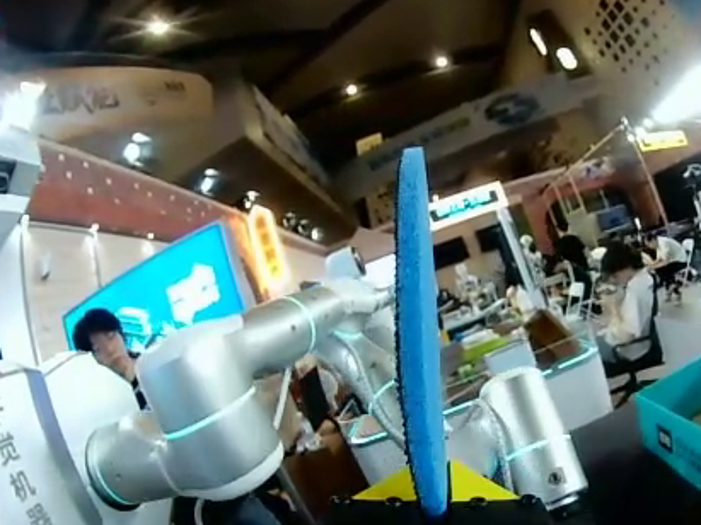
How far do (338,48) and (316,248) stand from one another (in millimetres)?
4139

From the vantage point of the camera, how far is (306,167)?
634.1cm

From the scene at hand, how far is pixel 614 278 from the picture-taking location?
1.641 meters

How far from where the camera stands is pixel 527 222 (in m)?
6.627

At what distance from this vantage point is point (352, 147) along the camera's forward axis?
7.374m

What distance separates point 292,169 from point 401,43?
265.5cm

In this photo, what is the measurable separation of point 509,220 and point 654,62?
4398 millimetres

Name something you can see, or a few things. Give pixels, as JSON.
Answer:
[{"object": "insole", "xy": [418, 321]}]

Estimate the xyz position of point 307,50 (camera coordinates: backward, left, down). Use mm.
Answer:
(-4610, 799, -3115)

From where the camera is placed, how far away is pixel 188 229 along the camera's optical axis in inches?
152.79

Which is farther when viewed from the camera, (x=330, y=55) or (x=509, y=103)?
(x=509, y=103)

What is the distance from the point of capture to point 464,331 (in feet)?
9.479

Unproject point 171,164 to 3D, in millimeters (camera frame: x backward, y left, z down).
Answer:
(-3579, 2037, -1152)

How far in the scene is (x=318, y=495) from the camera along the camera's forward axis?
5.683 feet

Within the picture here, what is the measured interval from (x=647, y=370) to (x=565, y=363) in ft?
3.342

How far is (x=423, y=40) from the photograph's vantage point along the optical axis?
4.972m

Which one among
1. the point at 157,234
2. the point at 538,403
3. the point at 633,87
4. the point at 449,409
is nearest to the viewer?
the point at 538,403

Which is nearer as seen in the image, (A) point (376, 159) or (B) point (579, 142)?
(B) point (579, 142)
